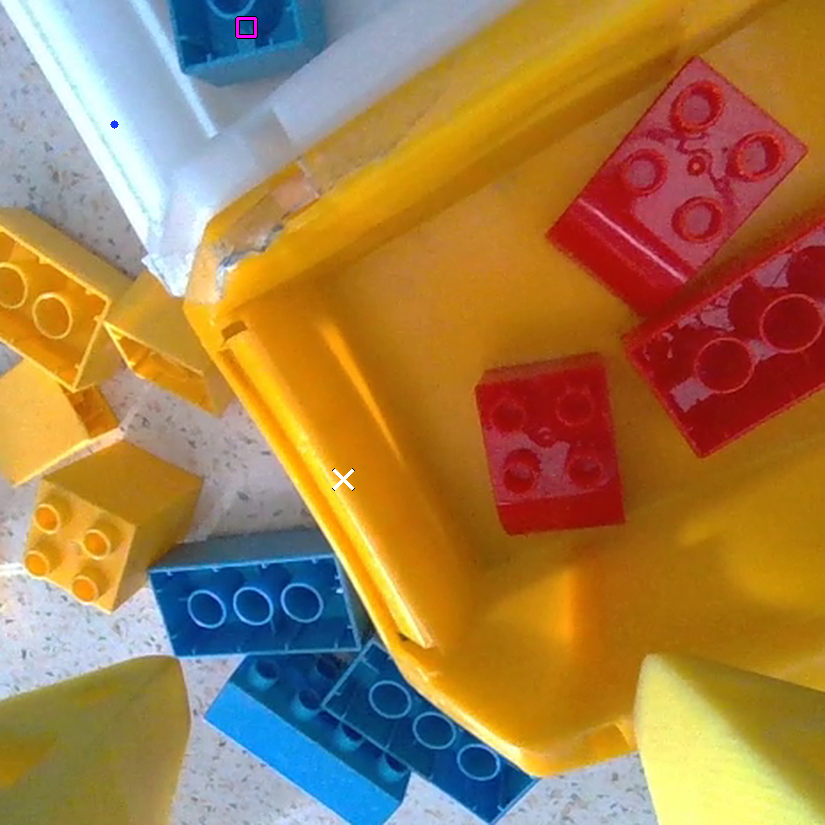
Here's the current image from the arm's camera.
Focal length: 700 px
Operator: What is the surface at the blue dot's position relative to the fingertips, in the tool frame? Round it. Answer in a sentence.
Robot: Shift 7 centimetres to the left, 7 centimetres up and 10 centimetres forward.
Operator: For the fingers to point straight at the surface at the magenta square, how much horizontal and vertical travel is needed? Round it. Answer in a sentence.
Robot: Jog 4 centimetres to the left and 9 centimetres up.
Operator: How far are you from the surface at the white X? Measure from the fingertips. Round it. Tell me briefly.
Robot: Roughly 8 centimetres.
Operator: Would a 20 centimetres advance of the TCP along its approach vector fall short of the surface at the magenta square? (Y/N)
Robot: N
